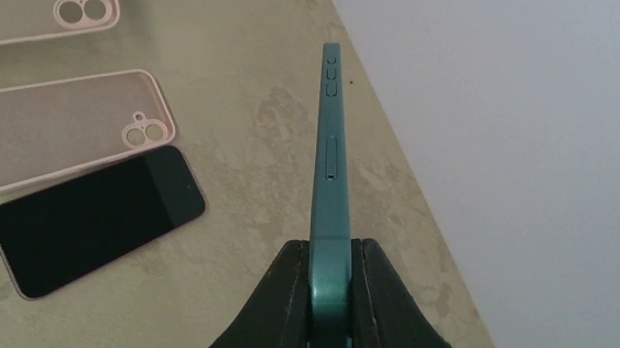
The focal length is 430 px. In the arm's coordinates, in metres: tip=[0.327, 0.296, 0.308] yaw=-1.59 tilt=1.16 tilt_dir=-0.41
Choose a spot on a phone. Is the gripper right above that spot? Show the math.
Phone: at (62, 231)
Going straight down, the gripper lands at: (48, 337)
Gap right in the image ≈ -0.013 m (measured parallel to the ground, though from here the point appears right of the landing spot)
Gap up in the image ≈ 0.067 m
Image right, in the arm's axes = (cos(yaw), sin(yaw)) = (cos(-1.59), sin(-1.59)) = (-0.019, -1.000)
Image up, in the arm's axes = (-sin(yaw), cos(yaw)) = (1.000, -0.019)
Move = gap right · image right + gap up · image up = -0.013 · (-0.019, -1.000) + 0.067 · (1.000, -0.019) = (0.067, 0.012) m
Target = tip + move = (0.327, 0.296) + (0.067, 0.012) = (0.394, 0.308) m
Distance to move = √(0.067² + 0.012²) = 0.068 m
Lined up (within 0.02 m)? 0.068 ≥ 0.02, so no
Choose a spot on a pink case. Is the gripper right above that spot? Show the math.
Pink case: at (47, 131)
Going straight down, the gripper lands at: (48, 337)
Gap right in the image ≈ -0.045 m
Gap up in the image ≈ 0.140 m
Image right, in the arm's axes = (cos(yaw), sin(yaw)) = (cos(-1.59), sin(-1.59)) = (-0.019, -1.000)
Image up, in the arm's axes = (-sin(yaw), cos(yaw)) = (1.000, -0.019)
Move = gap right · image right + gap up · image up = -0.045 · (-0.019, -1.000) + 0.140 · (1.000, -0.019) = (0.141, 0.042) m
Target = tip + move = (0.327, 0.296) + (0.141, 0.042) = (0.468, 0.338) m
Distance to move = √(0.141² + 0.042²) = 0.147 m
Lined up (within 0.02 m)? 0.147 ≥ 0.02, so no
